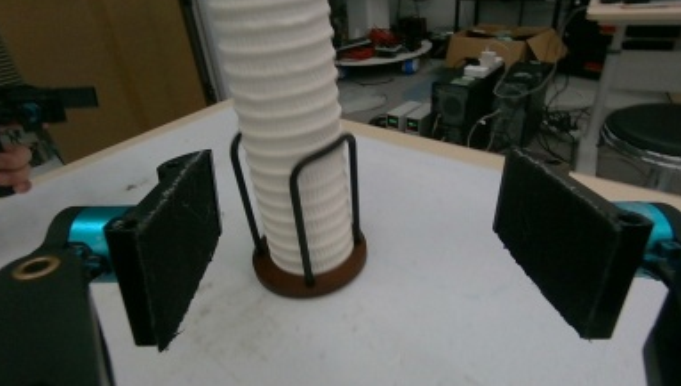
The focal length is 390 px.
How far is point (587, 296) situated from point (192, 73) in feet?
7.224

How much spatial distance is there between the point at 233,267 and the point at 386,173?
8.71 inches

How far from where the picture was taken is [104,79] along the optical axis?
1.739 m

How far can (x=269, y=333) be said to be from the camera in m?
0.296

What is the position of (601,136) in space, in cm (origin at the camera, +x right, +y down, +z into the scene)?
(70.1, -15.3, 105.4)

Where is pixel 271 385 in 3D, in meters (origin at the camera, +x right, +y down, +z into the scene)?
(-0.047, 0.131, 0.261)

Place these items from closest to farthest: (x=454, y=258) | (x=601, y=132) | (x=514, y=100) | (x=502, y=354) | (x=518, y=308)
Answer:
1. (x=502, y=354)
2. (x=518, y=308)
3. (x=454, y=258)
4. (x=601, y=132)
5. (x=514, y=100)

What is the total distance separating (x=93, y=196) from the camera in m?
0.502

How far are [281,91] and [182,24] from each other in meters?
1.972

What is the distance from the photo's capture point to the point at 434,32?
334.0 cm

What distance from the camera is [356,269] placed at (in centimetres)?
33.5

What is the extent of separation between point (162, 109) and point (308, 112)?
1.961 metres

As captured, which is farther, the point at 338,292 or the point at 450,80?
the point at 450,80

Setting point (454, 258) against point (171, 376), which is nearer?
point (171, 376)

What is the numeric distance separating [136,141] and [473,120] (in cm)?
139.6

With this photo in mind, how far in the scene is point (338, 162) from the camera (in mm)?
297

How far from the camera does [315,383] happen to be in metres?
0.259

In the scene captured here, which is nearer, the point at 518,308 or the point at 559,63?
the point at 518,308

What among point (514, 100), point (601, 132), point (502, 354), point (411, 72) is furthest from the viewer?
point (411, 72)

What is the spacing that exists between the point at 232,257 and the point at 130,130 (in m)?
1.826

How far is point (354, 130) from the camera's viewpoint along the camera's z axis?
0.603 metres

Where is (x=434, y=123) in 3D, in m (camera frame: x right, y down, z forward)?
(0.418, -0.310, 1.736)

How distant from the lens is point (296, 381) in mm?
261
